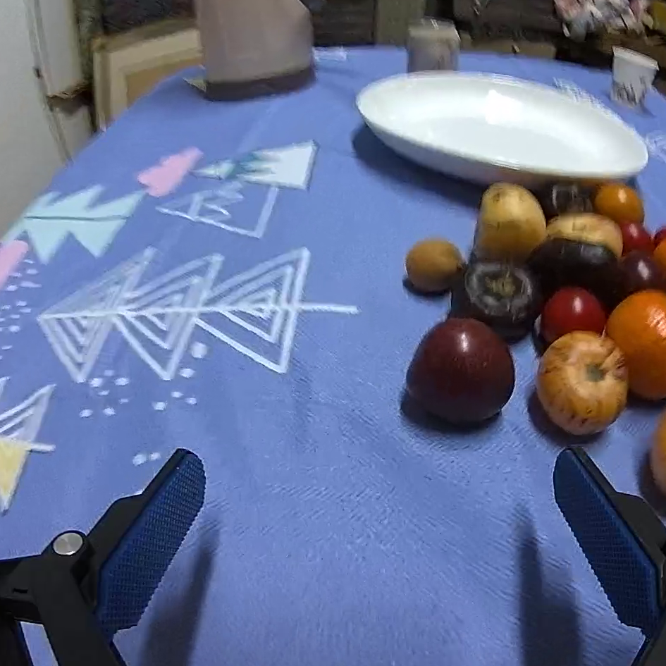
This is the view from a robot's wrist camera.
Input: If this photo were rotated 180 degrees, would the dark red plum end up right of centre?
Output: no
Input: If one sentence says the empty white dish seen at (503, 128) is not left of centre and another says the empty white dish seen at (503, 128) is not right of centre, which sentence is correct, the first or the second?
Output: the first
